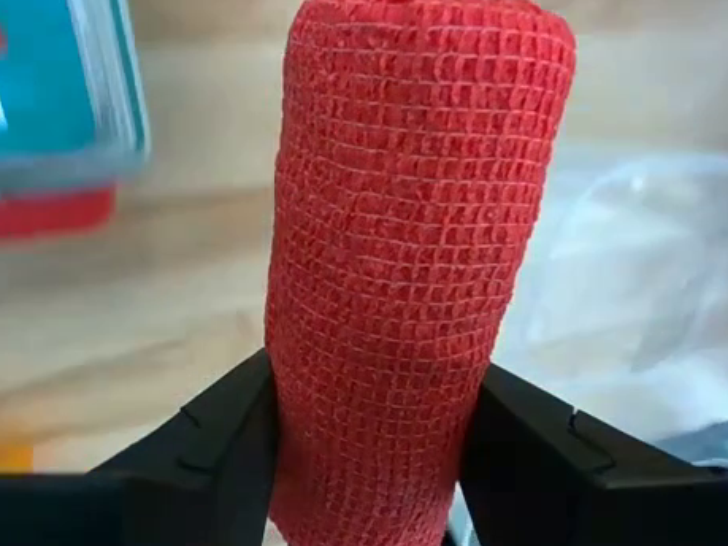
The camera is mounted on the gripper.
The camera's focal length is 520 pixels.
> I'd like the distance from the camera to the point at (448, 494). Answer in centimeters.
9.0
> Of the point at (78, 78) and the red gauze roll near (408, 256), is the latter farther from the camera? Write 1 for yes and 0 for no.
0
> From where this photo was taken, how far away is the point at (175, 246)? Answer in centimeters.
17.2
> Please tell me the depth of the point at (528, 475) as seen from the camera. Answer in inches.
2.8
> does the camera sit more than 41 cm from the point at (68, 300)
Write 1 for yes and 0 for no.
0
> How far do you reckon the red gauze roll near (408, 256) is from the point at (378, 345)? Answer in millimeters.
14
